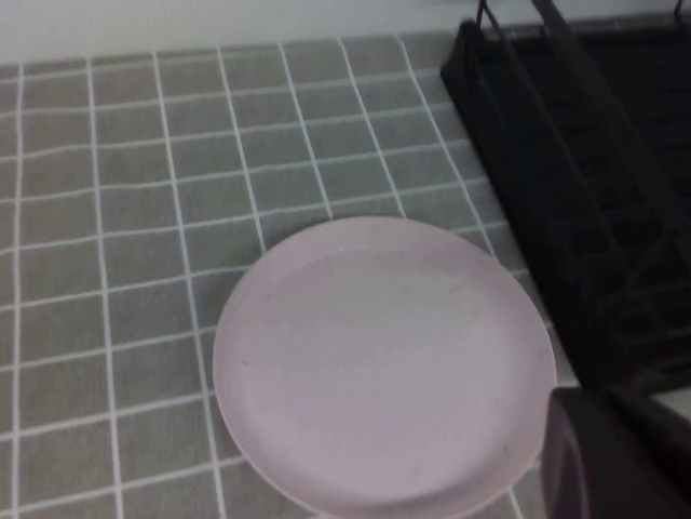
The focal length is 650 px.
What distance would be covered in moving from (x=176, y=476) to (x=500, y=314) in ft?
0.68

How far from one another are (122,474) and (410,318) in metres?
0.18

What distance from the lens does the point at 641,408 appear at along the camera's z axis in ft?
0.33

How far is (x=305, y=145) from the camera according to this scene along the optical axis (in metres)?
0.47

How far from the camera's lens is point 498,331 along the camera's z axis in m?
0.40

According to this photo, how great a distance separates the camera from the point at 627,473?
0.08 m

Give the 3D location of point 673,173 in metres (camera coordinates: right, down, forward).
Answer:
(0.228, -0.065, 0.452)

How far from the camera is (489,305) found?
0.41 metres

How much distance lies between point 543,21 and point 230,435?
0.30 meters

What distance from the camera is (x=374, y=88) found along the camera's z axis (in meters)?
0.50

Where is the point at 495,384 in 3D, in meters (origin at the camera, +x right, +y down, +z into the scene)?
(0.088, 0.067, 0.377)

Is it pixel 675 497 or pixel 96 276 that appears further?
pixel 96 276

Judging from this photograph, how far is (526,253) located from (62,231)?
0.968ft

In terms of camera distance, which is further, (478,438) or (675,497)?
(478,438)

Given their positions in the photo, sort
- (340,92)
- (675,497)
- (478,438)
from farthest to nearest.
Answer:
(340,92), (478,438), (675,497)

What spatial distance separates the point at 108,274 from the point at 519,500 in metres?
0.27

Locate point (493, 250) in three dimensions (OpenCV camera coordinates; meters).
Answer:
(0.100, -0.012, 0.429)

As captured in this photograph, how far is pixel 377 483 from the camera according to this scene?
344 mm

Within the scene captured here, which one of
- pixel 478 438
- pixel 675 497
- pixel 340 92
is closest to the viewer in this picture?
pixel 675 497

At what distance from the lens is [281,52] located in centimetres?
51.2

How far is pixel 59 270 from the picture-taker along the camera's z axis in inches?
15.68

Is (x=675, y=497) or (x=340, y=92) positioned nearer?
(x=675, y=497)

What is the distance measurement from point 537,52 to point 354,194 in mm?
200
